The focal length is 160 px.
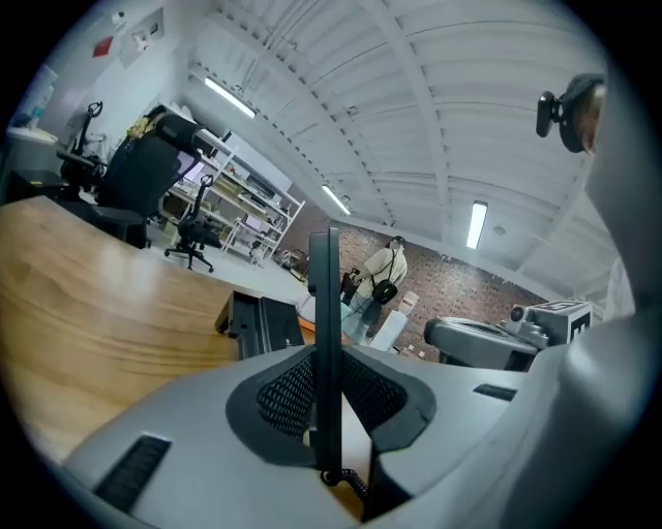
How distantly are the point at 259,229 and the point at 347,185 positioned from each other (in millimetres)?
2280

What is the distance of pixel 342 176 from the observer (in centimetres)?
328.0

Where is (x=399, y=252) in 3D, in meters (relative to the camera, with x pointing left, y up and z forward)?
(-0.795, 0.098, 1.742)

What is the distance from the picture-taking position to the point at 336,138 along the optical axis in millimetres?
2137

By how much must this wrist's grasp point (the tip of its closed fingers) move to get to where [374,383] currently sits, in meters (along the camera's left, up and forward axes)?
(-0.016, -0.016, -0.038)

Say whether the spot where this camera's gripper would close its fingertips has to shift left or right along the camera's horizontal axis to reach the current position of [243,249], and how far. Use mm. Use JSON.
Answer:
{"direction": "left", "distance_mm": 2049}

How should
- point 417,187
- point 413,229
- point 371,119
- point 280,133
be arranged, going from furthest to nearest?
1. point 413,229
2. point 280,133
3. point 417,187
4. point 371,119

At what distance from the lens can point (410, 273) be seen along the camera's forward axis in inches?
126.23

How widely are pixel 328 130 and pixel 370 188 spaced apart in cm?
142.4

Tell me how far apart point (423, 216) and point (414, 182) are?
97.0 centimetres

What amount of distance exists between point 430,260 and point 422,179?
5.716 feet

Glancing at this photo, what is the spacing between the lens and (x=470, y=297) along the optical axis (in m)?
2.369

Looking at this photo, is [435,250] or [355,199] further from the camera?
[355,199]

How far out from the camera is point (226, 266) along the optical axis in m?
2.356

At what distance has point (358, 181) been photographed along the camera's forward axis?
124.17 inches

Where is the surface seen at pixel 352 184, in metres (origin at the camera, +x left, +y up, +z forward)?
(-0.468, 1.783, 3.392)

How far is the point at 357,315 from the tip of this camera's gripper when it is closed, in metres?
1.751

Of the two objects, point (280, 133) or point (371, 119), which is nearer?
point (371, 119)

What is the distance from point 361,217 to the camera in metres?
4.439

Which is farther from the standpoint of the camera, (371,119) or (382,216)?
(382,216)

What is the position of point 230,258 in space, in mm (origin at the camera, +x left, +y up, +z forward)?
(1982, 41, 2722)

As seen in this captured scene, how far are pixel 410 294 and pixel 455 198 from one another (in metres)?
1.835

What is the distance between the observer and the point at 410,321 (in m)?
2.833

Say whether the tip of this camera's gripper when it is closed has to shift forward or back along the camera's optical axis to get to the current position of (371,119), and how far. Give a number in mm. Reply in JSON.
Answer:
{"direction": "forward", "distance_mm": 1506}

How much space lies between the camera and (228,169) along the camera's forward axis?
2433 millimetres

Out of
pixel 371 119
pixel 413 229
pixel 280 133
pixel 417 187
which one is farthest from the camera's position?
pixel 413 229

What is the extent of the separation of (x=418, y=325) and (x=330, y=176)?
152.59 inches
